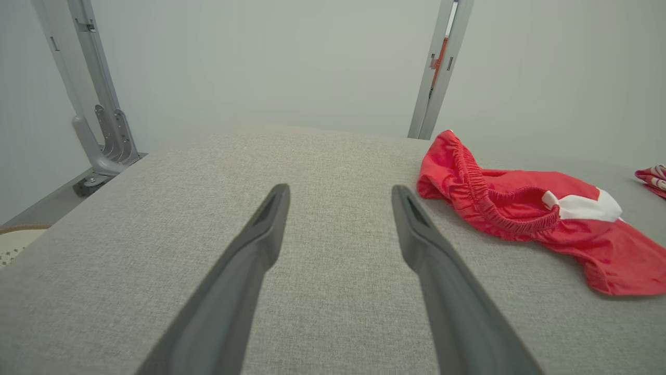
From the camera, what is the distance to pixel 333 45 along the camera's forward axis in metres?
0.70

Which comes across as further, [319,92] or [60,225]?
[319,92]

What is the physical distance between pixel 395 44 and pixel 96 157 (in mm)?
1002

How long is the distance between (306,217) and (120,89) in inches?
36.59

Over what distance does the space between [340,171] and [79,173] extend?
36.23 inches

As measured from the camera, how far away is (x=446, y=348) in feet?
0.20

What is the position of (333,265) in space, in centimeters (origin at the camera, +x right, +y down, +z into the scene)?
(0.0, 7.9, 22.9)

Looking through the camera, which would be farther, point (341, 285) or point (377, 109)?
point (377, 109)

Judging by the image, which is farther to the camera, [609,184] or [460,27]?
[460,27]

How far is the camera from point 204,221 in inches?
10.24

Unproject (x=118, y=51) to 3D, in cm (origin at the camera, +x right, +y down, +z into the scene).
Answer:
(-66.2, -39.1, 74.4)

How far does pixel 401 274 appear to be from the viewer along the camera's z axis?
22.6cm

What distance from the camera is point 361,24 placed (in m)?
0.67

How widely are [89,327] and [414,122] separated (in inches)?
31.86

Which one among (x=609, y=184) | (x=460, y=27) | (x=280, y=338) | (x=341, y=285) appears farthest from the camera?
(x=460, y=27)

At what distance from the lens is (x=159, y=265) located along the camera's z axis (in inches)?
8.52

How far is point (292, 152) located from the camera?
394 millimetres

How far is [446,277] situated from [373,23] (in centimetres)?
73.9

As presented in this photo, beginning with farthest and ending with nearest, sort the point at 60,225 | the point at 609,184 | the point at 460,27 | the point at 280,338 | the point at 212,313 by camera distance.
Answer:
1. the point at 460,27
2. the point at 609,184
3. the point at 60,225
4. the point at 280,338
5. the point at 212,313

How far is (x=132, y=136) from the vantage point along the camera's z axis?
35.50 inches

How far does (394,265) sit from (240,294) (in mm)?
192

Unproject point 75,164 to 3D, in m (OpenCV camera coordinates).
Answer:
(-0.804, -0.042, 0.749)

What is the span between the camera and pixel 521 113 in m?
0.75
